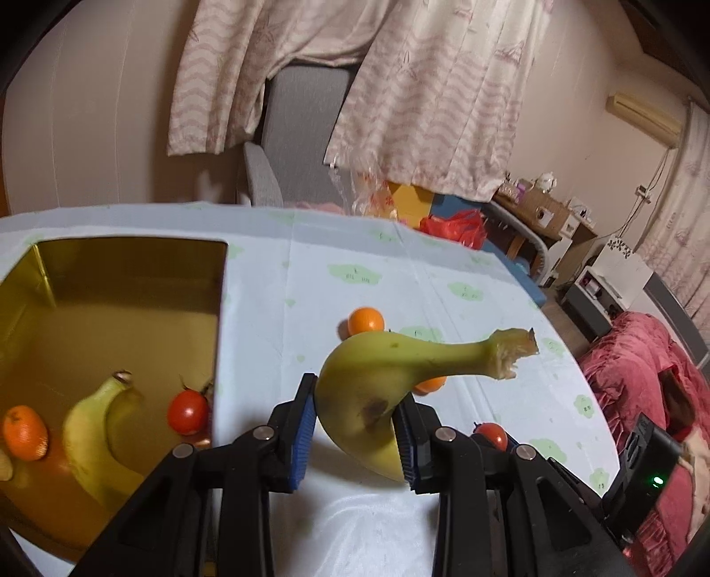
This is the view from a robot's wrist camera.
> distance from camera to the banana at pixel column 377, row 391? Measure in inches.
3.5 inches
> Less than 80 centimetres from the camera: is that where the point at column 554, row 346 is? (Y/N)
Y
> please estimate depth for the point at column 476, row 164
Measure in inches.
42.8 inches
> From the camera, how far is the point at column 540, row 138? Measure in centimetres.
141.4 centimetres
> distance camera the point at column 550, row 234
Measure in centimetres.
128.1 centimetres
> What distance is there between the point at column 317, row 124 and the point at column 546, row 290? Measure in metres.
2.436 metres
